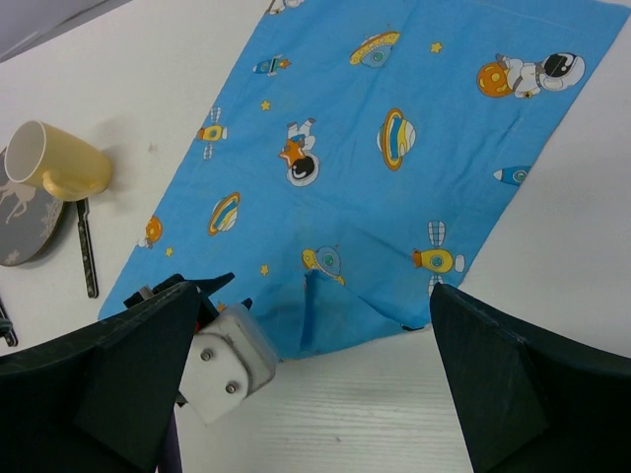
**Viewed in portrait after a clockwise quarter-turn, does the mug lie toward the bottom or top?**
top

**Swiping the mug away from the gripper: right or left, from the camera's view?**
left

